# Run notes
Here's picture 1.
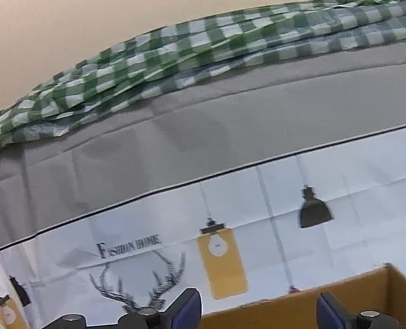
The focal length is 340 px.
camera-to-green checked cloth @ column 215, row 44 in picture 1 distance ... 591 millimetres
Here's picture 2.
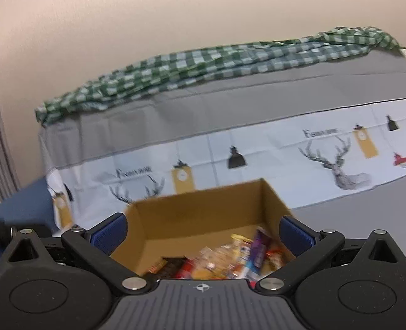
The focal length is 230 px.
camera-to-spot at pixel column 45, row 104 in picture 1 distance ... 605 millimetres
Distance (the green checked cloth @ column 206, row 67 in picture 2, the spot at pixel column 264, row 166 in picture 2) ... 373 millimetres
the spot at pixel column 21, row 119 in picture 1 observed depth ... 585 millimetres
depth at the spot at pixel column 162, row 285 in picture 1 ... 562 millimetres
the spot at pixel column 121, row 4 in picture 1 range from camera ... 749 millimetres
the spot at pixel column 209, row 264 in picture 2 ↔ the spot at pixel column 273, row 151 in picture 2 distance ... 462 millimetres
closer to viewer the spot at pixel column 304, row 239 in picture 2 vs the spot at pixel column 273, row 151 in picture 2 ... the spot at pixel column 304, row 239 in picture 2
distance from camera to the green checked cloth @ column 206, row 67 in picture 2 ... 724 millimetres
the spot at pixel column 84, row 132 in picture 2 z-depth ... 736 millimetres
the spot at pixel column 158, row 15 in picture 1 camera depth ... 752 millimetres
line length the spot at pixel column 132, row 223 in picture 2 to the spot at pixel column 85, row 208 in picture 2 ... 384 millimetres
